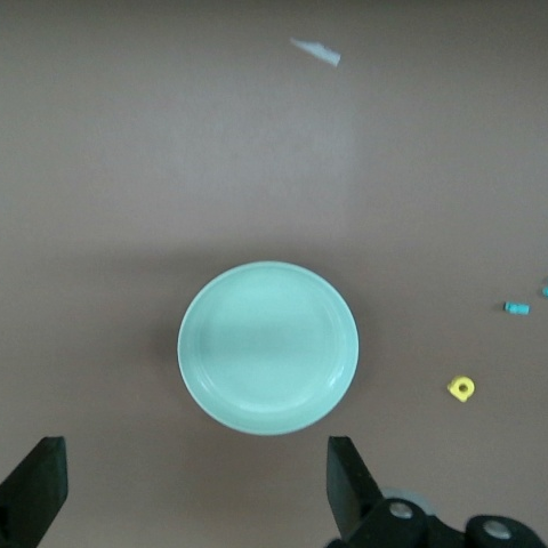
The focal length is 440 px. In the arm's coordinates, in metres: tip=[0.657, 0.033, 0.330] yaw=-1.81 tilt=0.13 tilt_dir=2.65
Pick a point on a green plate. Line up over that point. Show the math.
Green plate: at (268, 349)
Going straight down, the gripper lands at: (225, 275)
Gap right in the image ~ 0.047 m
Gap up in the image ~ -0.091 m
Image right, in the arm's axes = (cos(yaw), sin(yaw)) = (cos(-1.81), sin(-1.81)) = (-0.237, -0.972)
Image up, in the arm's axes = (-sin(yaw), cos(yaw)) = (0.972, -0.237)
Move = gap right * image right + gap up * image up = 0.047 * (-0.237, -0.972) + (-0.091) * (0.972, -0.237) = (-0.100, -0.024) m
New position = tip + move = (0.657, 0.033) + (-0.100, -0.024) = (0.557, 0.009) m
Length of the move = sqrt((-0.100)**2 + (-0.024)**2) = 0.103 m
Already lined up (within 0.02 m)? 0.103 >= 0.02, so no
